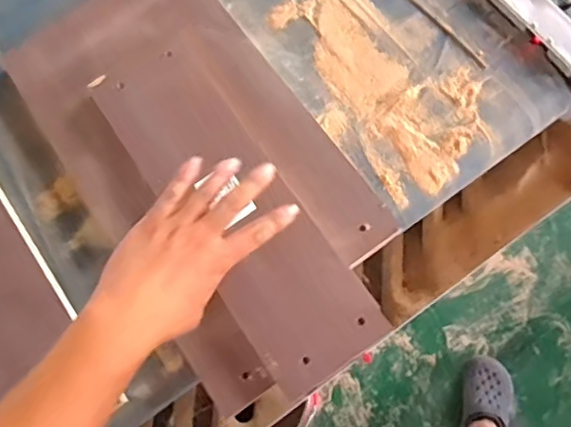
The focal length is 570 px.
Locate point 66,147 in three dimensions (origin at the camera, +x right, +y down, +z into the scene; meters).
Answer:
(-0.250, -0.076, 0.657)

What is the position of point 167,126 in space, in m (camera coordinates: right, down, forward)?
(-0.126, -0.093, 0.616)

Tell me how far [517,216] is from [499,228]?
0.096 ft

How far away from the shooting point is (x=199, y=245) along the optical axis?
0.47 m

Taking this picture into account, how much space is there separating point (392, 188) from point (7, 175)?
1.443 ft

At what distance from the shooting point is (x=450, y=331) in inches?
58.13

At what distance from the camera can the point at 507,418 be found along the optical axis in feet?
4.49

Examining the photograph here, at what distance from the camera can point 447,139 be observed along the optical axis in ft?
2.02

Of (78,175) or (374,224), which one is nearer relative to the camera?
(374,224)

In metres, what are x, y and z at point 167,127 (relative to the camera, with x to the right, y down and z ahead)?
(-0.126, -0.093, 0.616)

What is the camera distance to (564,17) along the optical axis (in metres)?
0.63

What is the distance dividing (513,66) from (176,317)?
1.487ft

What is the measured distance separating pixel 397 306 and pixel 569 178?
27.1 cm

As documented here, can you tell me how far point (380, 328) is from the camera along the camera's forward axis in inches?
21.19

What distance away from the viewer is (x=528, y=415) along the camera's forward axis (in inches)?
54.74

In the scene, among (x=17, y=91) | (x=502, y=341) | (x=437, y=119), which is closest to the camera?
(x=437, y=119)

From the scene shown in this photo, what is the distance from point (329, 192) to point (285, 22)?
225mm

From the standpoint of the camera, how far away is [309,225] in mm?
571

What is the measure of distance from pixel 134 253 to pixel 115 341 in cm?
7.1

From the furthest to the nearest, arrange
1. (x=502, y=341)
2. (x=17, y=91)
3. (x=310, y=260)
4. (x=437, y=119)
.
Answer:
(x=502, y=341) > (x=17, y=91) > (x=437, y=119) > (x=310, y=260)

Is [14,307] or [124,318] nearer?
[124,318]

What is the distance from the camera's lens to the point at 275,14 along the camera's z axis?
0.68 metres

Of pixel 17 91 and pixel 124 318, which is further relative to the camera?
pixel 17 91
